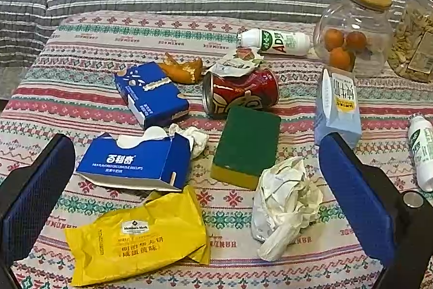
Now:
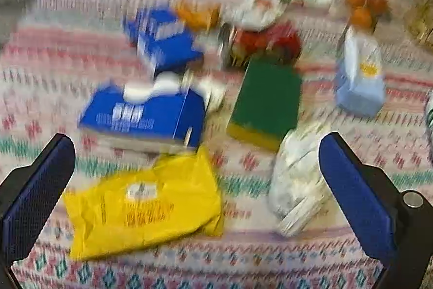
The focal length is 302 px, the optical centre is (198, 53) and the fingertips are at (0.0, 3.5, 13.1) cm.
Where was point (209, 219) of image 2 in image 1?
[196, 248]
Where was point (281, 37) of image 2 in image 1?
[260, 83]
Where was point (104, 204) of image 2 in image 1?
[101, 238]
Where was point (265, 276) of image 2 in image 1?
out of view
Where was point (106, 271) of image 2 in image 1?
out of view
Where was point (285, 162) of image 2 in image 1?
[263, 194]
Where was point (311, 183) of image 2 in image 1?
[287, 211]
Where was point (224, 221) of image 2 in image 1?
[210, 251]
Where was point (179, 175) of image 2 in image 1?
[168, 210]
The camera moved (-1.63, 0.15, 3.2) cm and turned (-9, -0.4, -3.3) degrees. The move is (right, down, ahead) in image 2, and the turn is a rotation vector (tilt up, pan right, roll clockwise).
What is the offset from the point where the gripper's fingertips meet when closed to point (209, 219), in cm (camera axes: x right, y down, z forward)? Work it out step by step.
Match in image 1: (196, 248)
Lens distortion: too large to triangulate
Depth by eye ≈ 20.2 cm
Right of the camera ≈ 0.8 cm
Down from the camera ≈ 12.4 cm
Offset = (right, down, depth) - fingertips = (0.8, 12.4, 20.2) - (0.0, 3.5, 13.1) = (0.8, 8.9, 7.1) cm
Is that point where the fingertips would close? no
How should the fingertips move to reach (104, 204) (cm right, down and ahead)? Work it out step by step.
Match in image 1: (101, 238)
Lens distortion: too large to triangulate
Depth by eye ≈ 20.2 cm
Right of the camera ≈ -7.2 cm
Down from the camera ≈ 11.6 cm
Offset = (right, down, depth) - fingertips = (-7.2, 11.6, 20.2) - (0.0, 3.5, 13.1) = (-7.2, 8.1, 7.1) cm
Is that point where the fingertips would close? no
